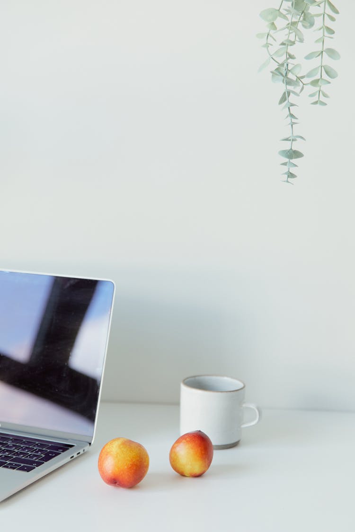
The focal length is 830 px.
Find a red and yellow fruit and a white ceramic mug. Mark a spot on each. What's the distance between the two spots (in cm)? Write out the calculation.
Red and yellow fruit: at (123, 463), depth ≈ 97.4 cm
White ceramic mug: at (215, 408), depth ≈ 109.7 cm
Gap across the image ≈ 12.2 cm
Depth gap = 109.7 − 97.4 = 12.3 cm
Distance = √(gap across the image² + depth gap²) = √(12.2² + 12.3²) = 17.3 cm
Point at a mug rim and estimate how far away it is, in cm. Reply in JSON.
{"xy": [213, 391], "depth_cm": 111.5}
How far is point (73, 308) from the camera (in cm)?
115.1
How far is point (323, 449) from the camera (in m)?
1.108
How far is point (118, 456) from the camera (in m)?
0.982
